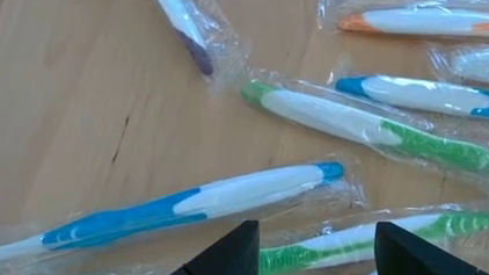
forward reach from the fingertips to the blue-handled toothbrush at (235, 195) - 3.9 cm
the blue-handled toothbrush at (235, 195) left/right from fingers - left: 2.8 cm
